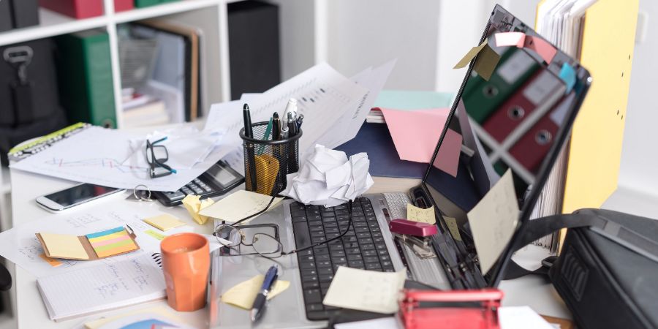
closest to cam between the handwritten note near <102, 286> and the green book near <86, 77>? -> handwritten note
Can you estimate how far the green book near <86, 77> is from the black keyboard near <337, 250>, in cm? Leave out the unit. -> 132.8
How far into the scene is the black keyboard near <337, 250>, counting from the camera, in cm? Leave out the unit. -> 156.8
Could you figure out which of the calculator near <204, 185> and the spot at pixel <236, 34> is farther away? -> spot at pixel <236, 34>
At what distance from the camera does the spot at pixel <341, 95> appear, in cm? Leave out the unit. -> 192.4
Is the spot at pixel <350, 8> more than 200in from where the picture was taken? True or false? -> false
